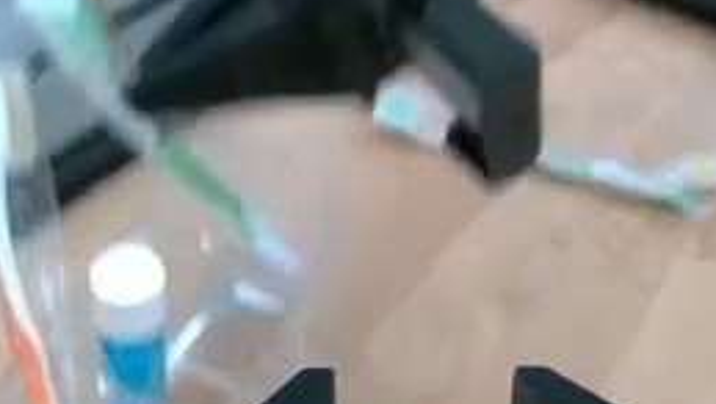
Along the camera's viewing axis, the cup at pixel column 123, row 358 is 27.7 cm out.
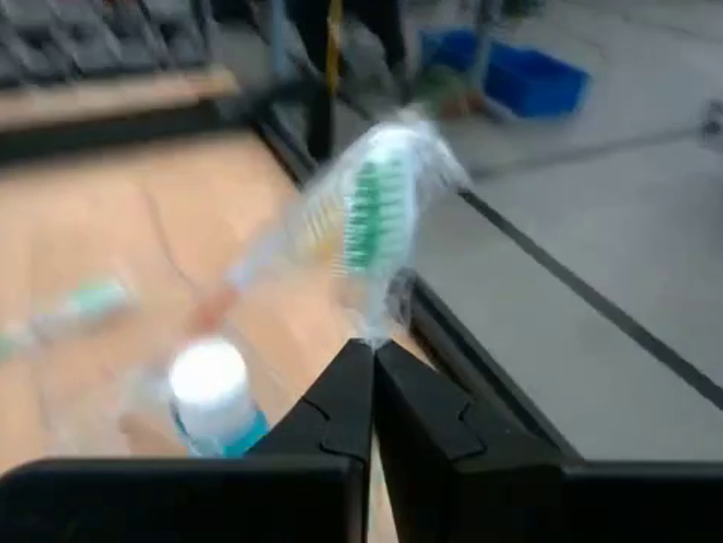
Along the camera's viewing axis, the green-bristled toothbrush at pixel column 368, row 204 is 10.5 cm out.
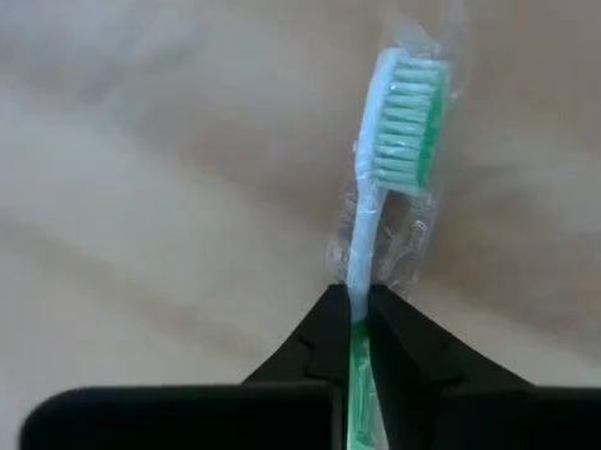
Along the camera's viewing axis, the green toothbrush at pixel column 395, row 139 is 9.3 cm out.
